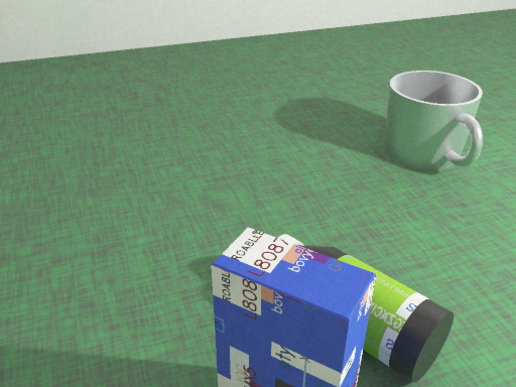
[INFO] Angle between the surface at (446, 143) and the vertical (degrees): 5°
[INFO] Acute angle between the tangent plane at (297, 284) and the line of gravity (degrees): 90°
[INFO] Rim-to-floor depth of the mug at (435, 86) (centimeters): 6.9 centimeters
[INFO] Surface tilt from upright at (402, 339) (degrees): 36°
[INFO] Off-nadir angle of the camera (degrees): 56°
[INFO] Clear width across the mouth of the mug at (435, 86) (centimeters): 8.1 centimeters
